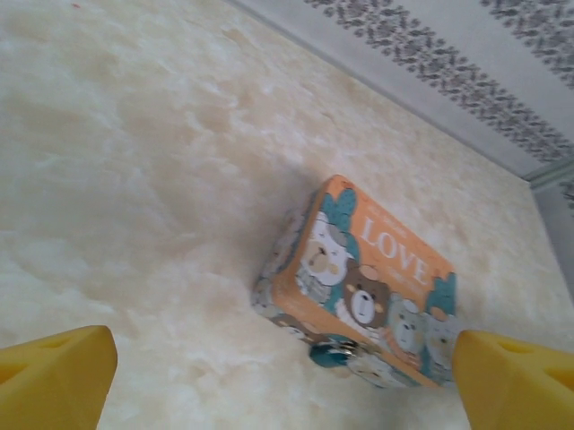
Is the gripper currently to the right of the box at <350, 275>, so that it must move left? Format: JSON
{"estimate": false}
distance camera the box at <350, 275>
Measure in cm. Format: JSON
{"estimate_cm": 28.0}
